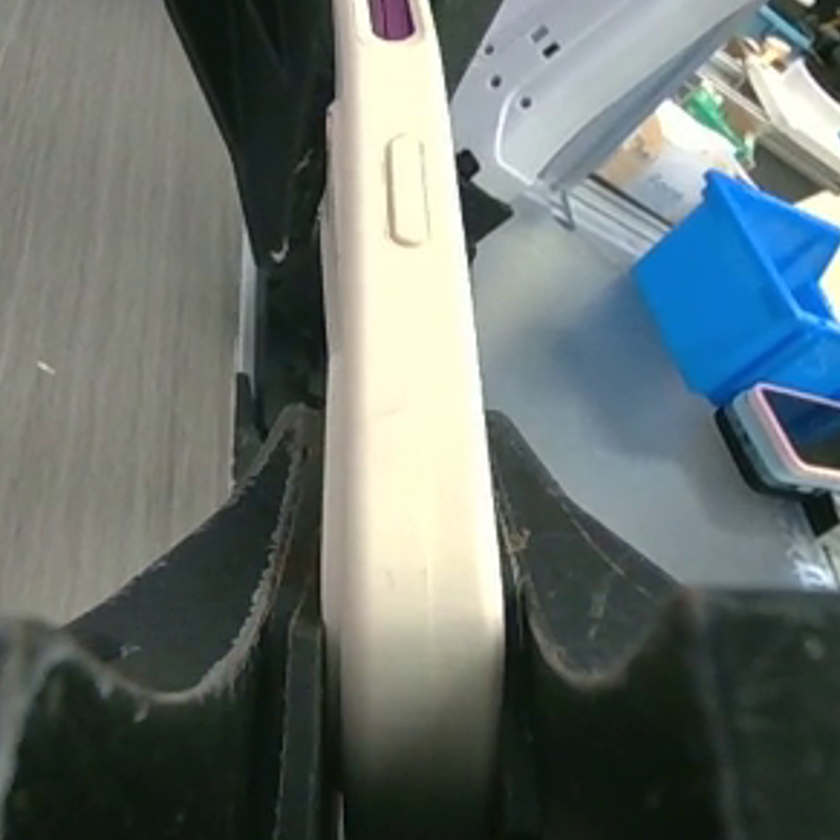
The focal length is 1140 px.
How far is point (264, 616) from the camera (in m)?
0.08
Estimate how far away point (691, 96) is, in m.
1.18
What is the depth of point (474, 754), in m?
0.08
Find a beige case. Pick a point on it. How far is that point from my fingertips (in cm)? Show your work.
Where the fingertips would meet: at (407, 422), depth ≈ 14.9 cm
Beige case: at (414, 610), depth ≈ 7.9 cm
Ahead = object depth − fingertip depth = 7.9 − 14.9 = -7.0 cm
Right of the fingertips ≈ 0.2 cm
Down from the fingertips ≈ 0.5 cm
Straight-line distance = √(ahead² + right² + down²) = √((-7.0)² + 0.2² + 0.5²) = 7.0 cm
